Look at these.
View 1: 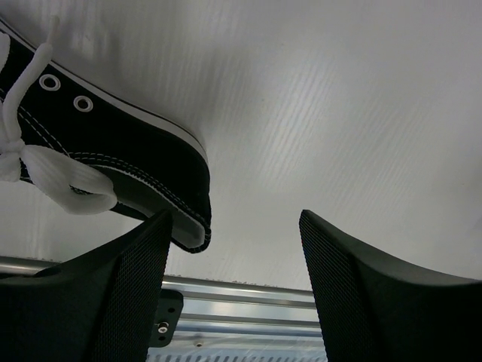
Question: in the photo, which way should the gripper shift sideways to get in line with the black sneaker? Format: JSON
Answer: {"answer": "left"}

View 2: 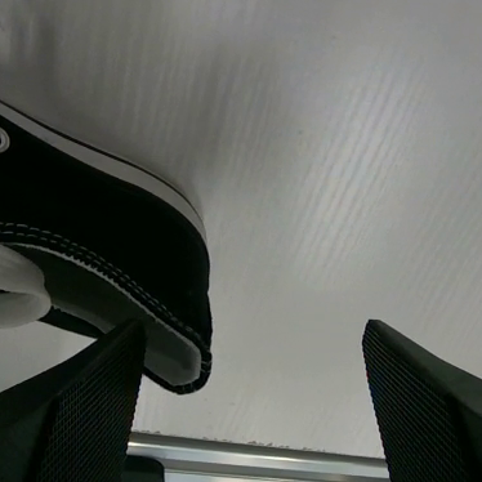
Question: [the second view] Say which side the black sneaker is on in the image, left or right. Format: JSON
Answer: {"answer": "left"}

